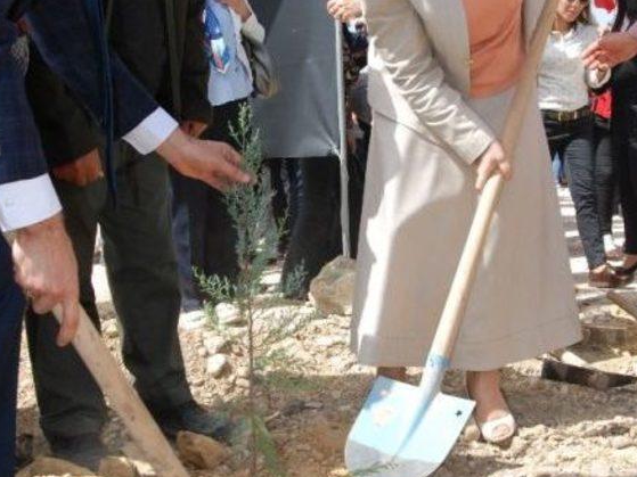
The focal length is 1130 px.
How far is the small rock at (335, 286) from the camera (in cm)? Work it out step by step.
Edge pixels: (339, 256), (339, 316)
Real size ~ 27.5 cm
Size in pixels = 316 - 256 = 60 px
Depth = focal length * real size / size in pixels = 1130 * 27.5 / 60 = 517.9 cm
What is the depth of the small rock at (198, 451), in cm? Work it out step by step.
Edge pixels: (174, 441), (227, 462)
Real size ~ 16.5 cm
Size in pixels = sqrt((227 - 174)**2 + (462 - 441)**2) = 57 px
Depth = focal length * real size / size in pixels = 1130 * 16.5 / 57 = 327.1 cm
